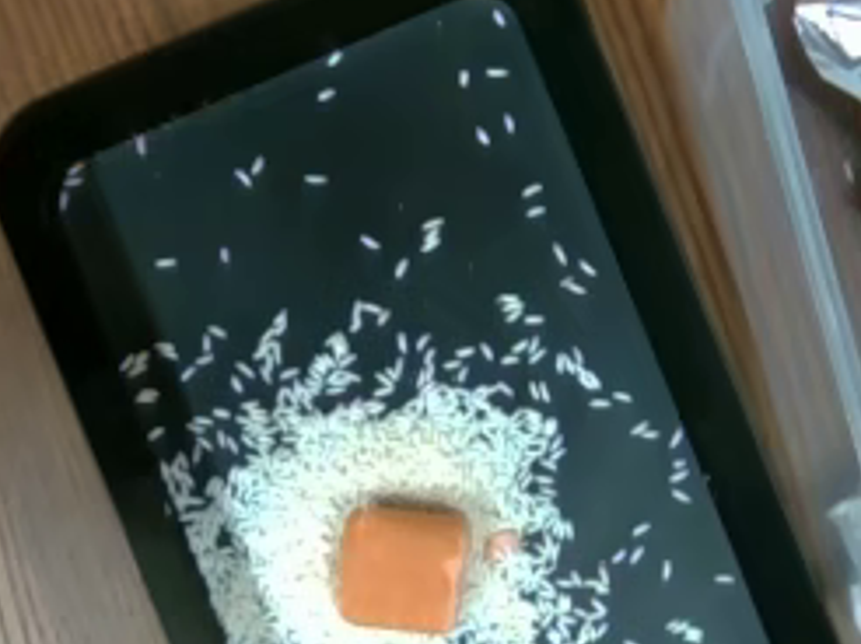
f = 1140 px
Looking at the picture, what's the actual width of the orange cube, in centimeters? No need to be exact.
4 cm.
